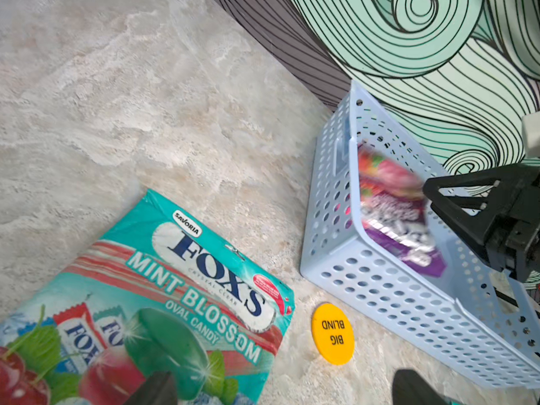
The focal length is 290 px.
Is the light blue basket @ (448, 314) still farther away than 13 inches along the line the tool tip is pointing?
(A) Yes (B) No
B
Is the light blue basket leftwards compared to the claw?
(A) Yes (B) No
B
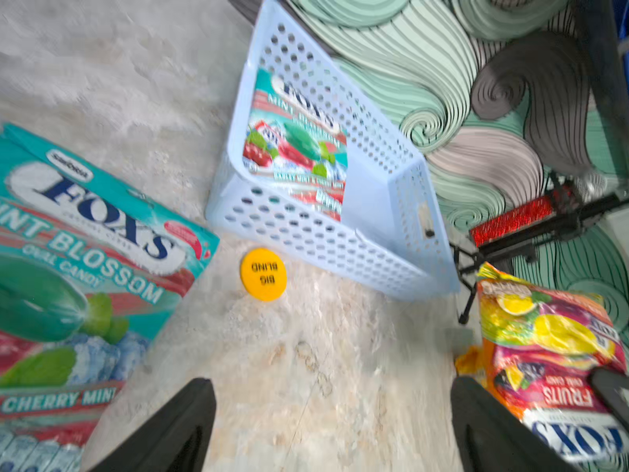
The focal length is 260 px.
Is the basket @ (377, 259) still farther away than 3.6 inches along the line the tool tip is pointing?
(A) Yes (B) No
A
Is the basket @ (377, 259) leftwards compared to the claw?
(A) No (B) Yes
A
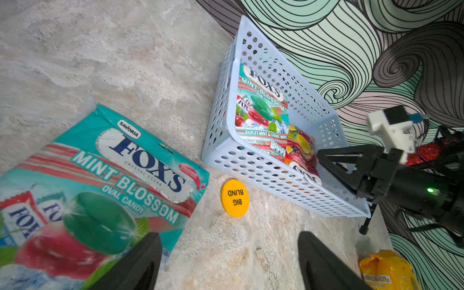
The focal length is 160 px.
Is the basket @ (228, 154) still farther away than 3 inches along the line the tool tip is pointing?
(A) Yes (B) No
A
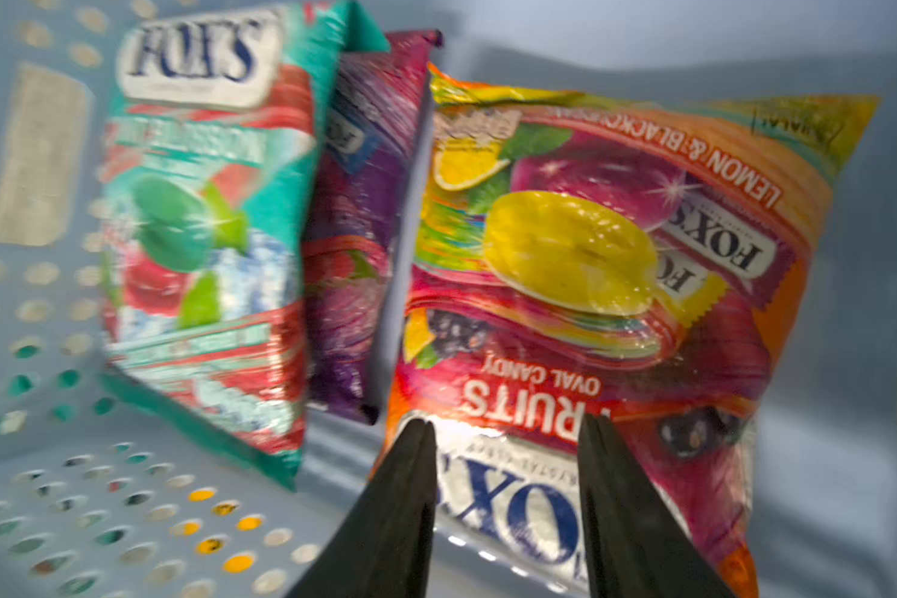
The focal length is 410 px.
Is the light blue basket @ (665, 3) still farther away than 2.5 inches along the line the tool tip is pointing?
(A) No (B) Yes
B
